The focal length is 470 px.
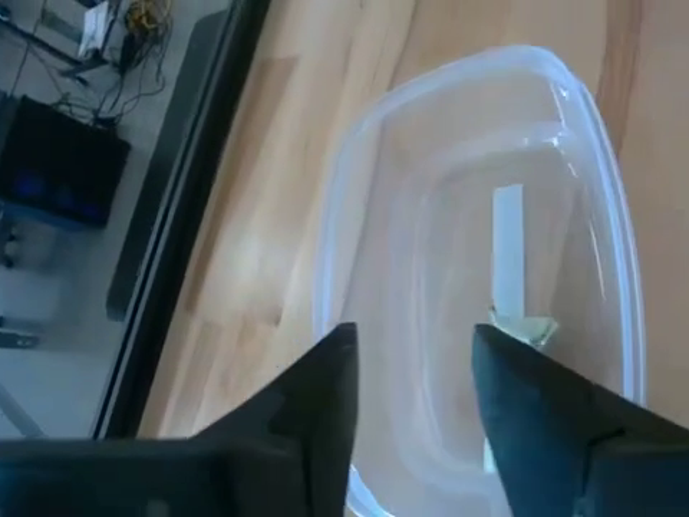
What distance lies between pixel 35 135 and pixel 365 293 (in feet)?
8.054

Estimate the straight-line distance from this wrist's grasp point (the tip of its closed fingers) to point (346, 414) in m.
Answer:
0.030

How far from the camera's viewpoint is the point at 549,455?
0.221 feet

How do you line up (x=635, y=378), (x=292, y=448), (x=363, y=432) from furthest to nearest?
(x=363, y=432) > (x=635, y=378) > (x=292, y=448)

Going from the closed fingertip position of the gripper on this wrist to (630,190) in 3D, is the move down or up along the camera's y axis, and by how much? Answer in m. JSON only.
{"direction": "up", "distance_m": 0.043}

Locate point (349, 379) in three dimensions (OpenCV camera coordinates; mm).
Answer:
(1, 22, 85)

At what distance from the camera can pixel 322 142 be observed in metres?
0.257

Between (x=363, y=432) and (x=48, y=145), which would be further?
(x=48, y=145)

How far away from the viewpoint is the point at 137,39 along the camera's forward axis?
2.734 m

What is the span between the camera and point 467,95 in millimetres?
205

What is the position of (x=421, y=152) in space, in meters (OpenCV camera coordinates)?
(0.036, -0.048, 0.212)

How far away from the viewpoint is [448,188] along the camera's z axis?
0.649 ft

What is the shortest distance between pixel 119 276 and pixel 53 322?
0.609m

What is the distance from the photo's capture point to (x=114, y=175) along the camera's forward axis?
7.877 feet

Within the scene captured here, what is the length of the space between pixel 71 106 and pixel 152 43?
0.657 meters

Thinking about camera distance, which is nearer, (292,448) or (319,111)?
(292,448)

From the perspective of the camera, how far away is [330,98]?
26.2 centimetres

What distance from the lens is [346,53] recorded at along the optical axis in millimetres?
263

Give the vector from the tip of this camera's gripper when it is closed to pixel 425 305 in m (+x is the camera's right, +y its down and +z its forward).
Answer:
(0.016, -0.001, 0.082)

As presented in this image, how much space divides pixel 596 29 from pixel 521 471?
172 millimetres

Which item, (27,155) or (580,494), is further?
(27,155)

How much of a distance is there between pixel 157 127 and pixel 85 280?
835mm

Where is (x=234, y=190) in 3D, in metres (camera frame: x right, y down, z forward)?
(-0.068, -0.042, 0.296)

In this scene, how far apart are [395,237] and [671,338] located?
11.2 cm

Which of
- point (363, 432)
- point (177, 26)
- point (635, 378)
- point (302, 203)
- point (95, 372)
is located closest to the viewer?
point (635, 378)

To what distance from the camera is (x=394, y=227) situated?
8.30 inches

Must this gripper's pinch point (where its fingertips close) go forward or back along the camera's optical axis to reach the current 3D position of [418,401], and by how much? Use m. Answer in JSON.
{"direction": "forward", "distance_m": 0.072}
